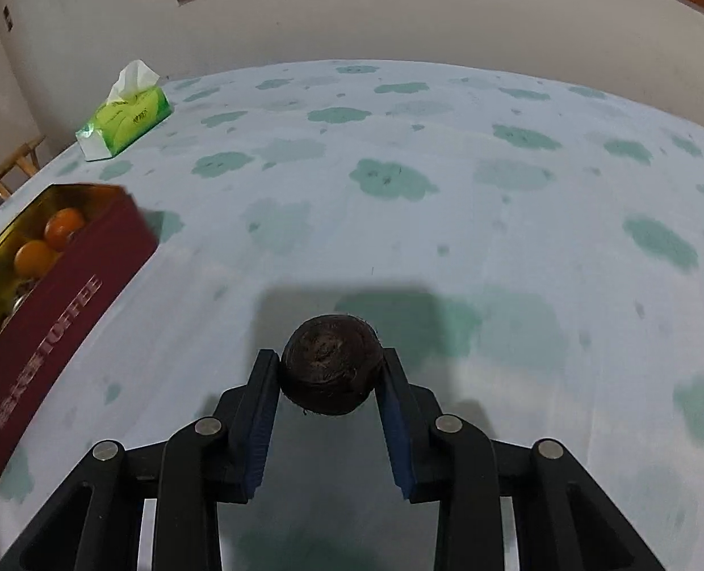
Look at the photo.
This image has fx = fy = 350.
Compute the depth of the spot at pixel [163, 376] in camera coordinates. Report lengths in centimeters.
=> The range from the camera to the spot at pixel [163, 376] is 15.5 cm.
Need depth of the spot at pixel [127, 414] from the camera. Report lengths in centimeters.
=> The z-distance from the camera to the spot at pixel [127, 414] is 14.1 cm.
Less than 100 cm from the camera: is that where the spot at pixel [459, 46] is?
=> Yes
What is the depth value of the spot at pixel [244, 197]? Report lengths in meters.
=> Measured from the camera, the spot at pixel [244, 197] is 0.249 m away.
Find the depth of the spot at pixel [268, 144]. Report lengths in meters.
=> The camera is separated from the spot at pixel [268, 144] by 0.306 m.
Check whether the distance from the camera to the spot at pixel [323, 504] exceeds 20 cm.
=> No
